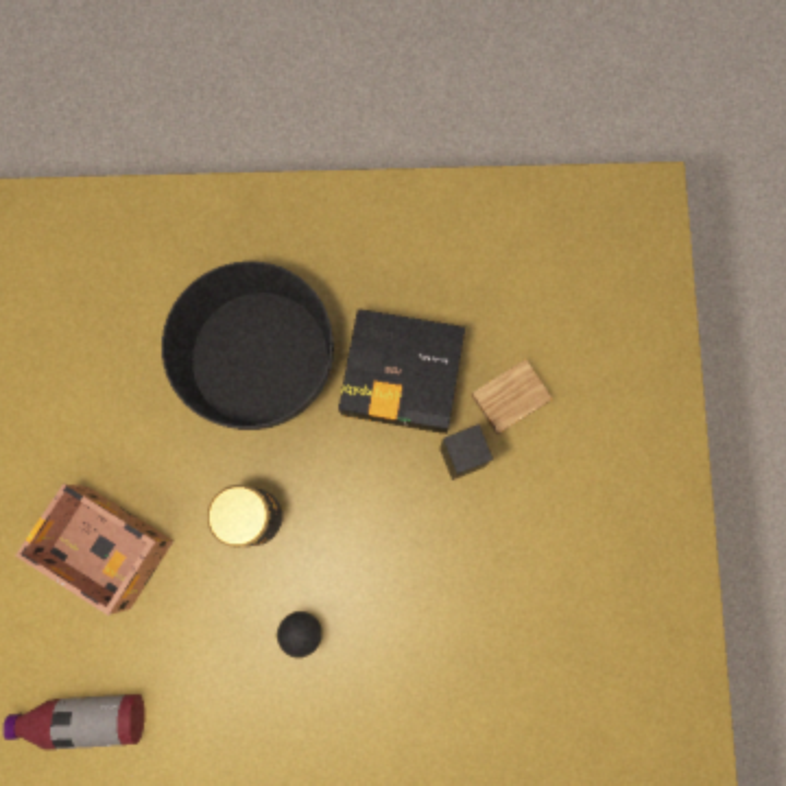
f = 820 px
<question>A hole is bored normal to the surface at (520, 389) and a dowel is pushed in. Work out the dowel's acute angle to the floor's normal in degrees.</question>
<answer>0</answer>
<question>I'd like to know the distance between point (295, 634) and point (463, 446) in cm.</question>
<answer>30.9</answer>
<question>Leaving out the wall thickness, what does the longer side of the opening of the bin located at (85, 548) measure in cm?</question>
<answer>12.2</answer>
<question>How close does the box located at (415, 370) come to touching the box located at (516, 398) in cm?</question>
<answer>2.4</answer>
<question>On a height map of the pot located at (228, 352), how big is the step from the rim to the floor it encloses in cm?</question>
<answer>8.8</answer>
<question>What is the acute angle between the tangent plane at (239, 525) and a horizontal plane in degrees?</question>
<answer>0</answer>
